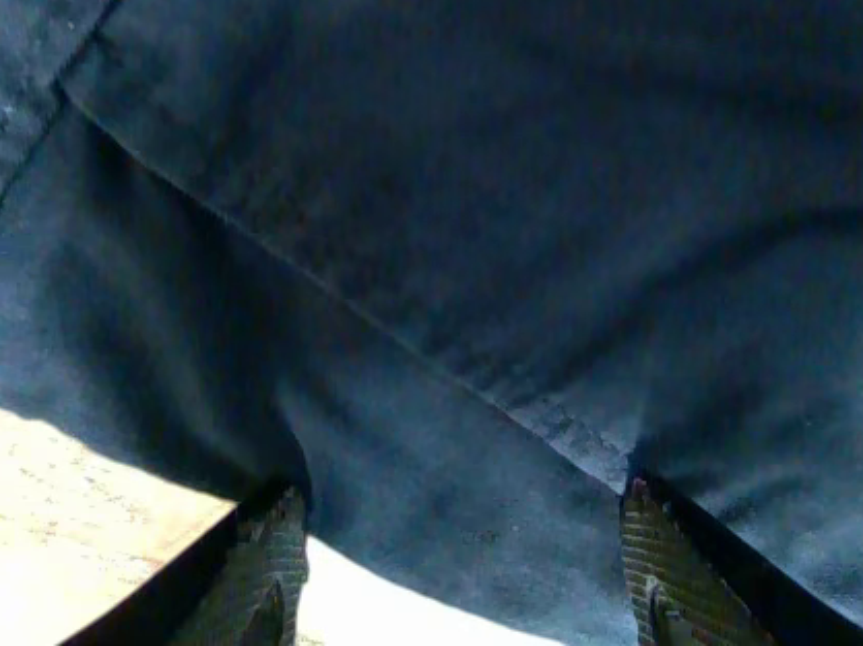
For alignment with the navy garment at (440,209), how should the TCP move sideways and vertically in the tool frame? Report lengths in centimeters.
Slide 0.2 cm to the left and 4.4 cm up.
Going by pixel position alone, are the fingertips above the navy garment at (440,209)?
No.
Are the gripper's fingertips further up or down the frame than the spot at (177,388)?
In the frame, the gripper's fingertips appear further down.
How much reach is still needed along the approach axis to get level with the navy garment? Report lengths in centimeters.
It's 0.6 cm.
